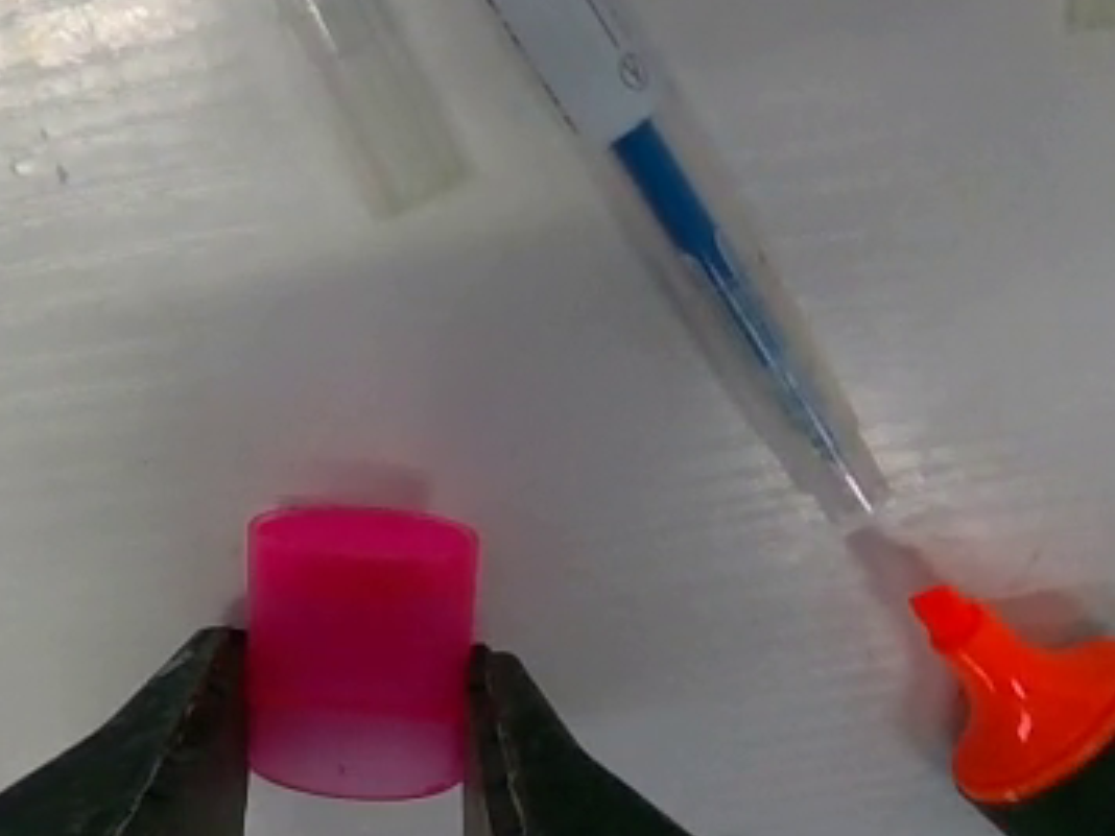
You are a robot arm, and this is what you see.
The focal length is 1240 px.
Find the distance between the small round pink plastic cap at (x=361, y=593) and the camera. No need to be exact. approx. 0.14 m
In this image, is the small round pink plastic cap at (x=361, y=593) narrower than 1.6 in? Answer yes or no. yes
